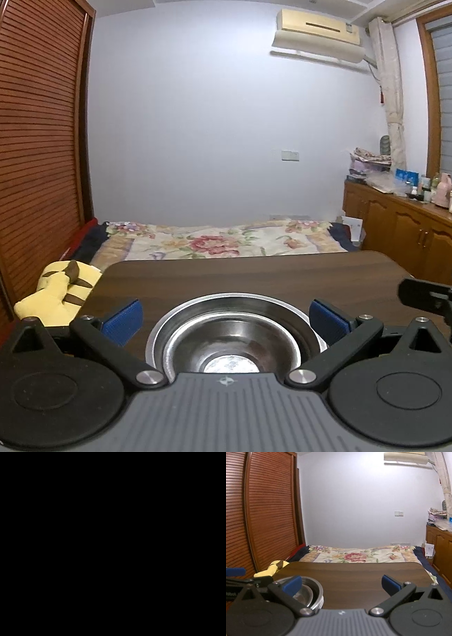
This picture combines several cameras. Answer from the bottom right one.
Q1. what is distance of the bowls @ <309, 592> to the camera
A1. Around 0.9 ft.

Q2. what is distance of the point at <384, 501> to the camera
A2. Around 6.7 ft.

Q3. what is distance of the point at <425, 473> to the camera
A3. Around 5.3 ft.

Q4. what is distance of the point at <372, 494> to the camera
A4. Around 6.8 ft.

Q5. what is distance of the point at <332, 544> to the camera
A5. Around 8.3 ft.

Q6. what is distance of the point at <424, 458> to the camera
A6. Around 4.5 ft.

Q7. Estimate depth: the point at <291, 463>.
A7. Around 4.0 ft.

